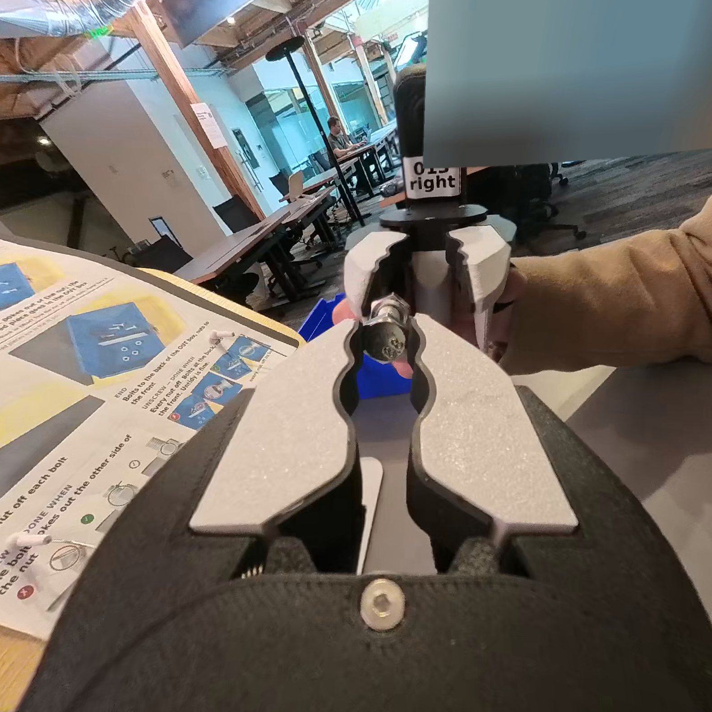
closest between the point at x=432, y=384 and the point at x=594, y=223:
The point at x=432, y=384
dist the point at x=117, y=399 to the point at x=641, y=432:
480 mm
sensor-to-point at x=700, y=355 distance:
339 mm
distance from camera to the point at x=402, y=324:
133 mm
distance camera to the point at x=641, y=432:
338 mm
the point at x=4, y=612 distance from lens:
215 mm
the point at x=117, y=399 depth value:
316 mm
